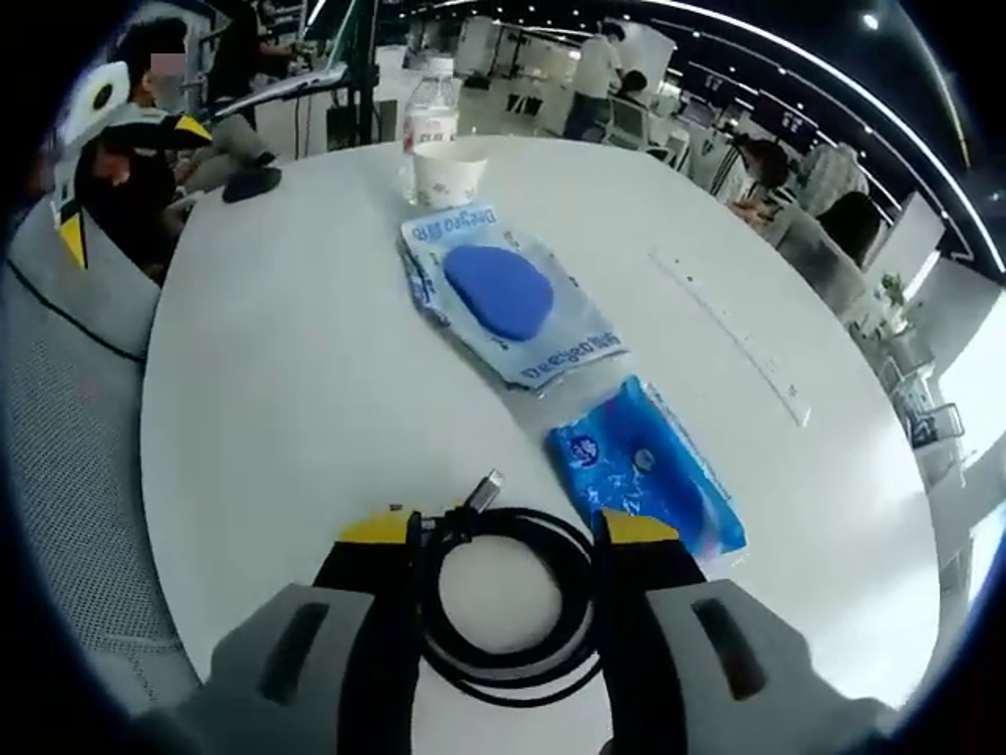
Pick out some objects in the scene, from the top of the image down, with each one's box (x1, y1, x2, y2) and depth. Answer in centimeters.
1. clear plastic bottle: [399, 57, 457, 203], 25.0 cm
2. gray mesh chair: [602, 98, 649, 151], 201.6 cm
3. white paper cup: [413, 138, 487, 209], 25.6 cm
4. blue white plastic packet: [401, 203, 626, 390], 24.4 cm
5. blue oval sponge: [443, 245, 553, 341], 25.4 cm
6. clear plastic ruler: [649, 250, 811, 426], 28.9 cm
7. blue white plastic packet: [545, 376, 747, 558], 18.8 cm

